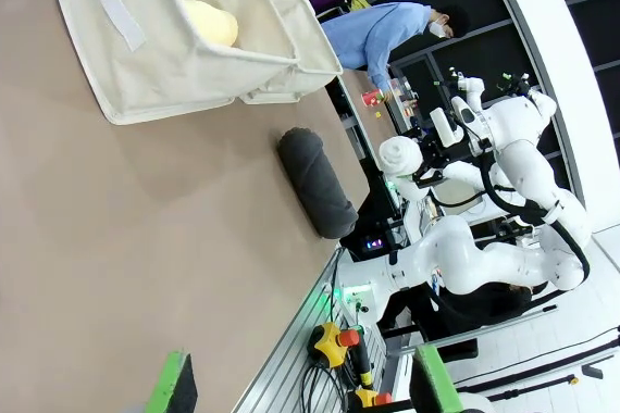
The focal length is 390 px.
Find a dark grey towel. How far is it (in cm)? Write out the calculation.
Location: (333, 215)
Edges: (290, 129), (343, 236)
Span in the image = √((343 − 290)² + (236 − 129)²) = 119 px
Actual span ≈ 21.2 cm
Distance from the camera = focal length × actual span ÷ span in the image = 390 × 21.2 ÷ 119 = 69.5 cm
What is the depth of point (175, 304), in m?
0.377
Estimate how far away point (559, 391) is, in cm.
225.3
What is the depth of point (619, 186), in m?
3.193
